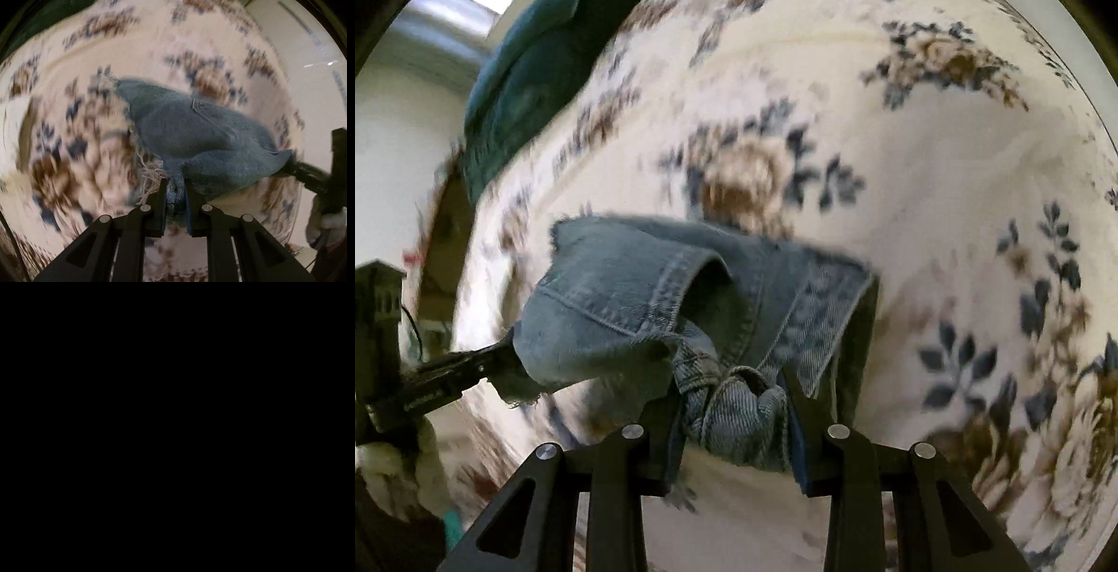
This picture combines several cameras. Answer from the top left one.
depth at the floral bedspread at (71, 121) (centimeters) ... 19
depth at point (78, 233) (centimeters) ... 17
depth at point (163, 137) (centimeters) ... 15
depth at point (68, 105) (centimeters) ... 19
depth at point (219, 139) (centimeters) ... 14
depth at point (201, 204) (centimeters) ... 8
